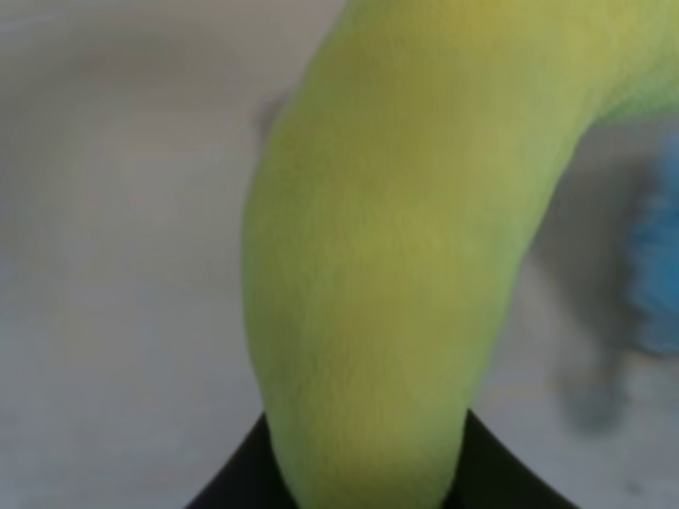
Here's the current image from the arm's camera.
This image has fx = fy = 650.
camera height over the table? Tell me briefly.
The lens's height over the table is 14.5 in.

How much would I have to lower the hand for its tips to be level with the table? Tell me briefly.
The tool tip's height over the table is 9.7 in.

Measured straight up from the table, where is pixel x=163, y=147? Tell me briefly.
Relative to the table, the height of pixel x=163, y=147 is 0.0 in.

